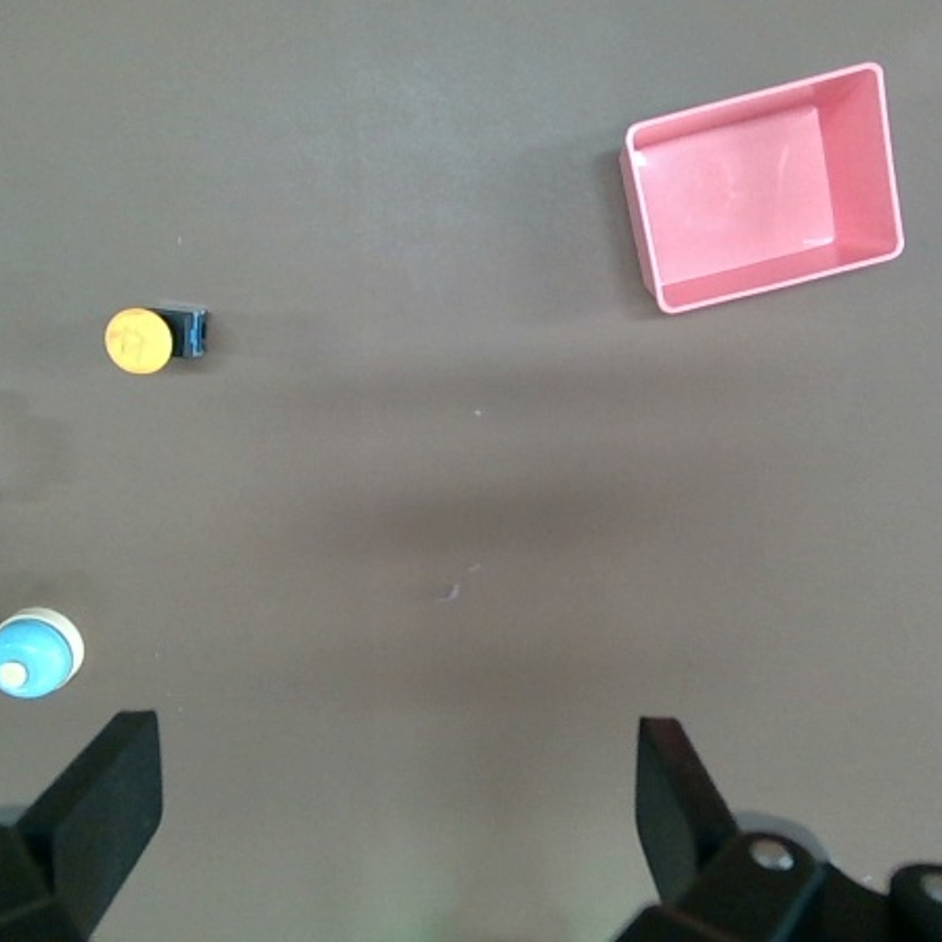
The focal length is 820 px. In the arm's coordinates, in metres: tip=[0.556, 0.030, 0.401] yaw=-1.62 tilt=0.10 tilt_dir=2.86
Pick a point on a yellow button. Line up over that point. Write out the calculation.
Yellow button: at (141, 343)
Where the gripper would land: (452, 404)
Gap right in the image: about -0.181 m
Gap up in the image: about 0.051 m
Image right, in the arm's axes = (cos(yaw), sin(yaw)) = (cos(-1.62), sin(-1.62)) = (-0.049, -0.999)
Image up, in the arm's axes = (-sin(yaw), cos(yaw)) = (0.999, -0.049)
Move = gap right * image right + gap up * image up = -0.181 * (-0.049, -0.999) + 0.051 * (0.999, -0.049) = (0.060, 0.178) m
Goal = tip + move = (0.556, 0.030) + (0.060, 0.178) = (0.616, 0.208) m
Distance to move = sqrt(0.060^2 + 0.178^2) = 0.188 m
Lined up to begin with (within 0.02 m)? 0.188 >= 0.02, so no
